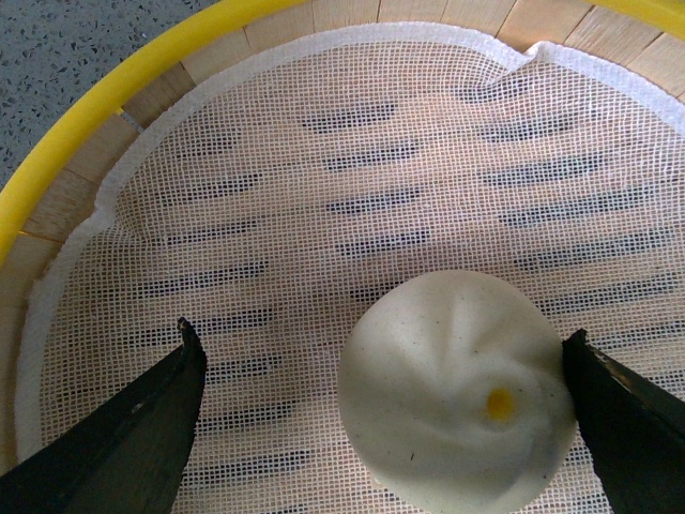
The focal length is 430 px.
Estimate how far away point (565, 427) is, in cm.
8.7
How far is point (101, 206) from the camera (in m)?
0.106
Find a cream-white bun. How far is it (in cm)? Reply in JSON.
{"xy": [455, 391], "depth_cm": 8.3}
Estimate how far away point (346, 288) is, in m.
0.125
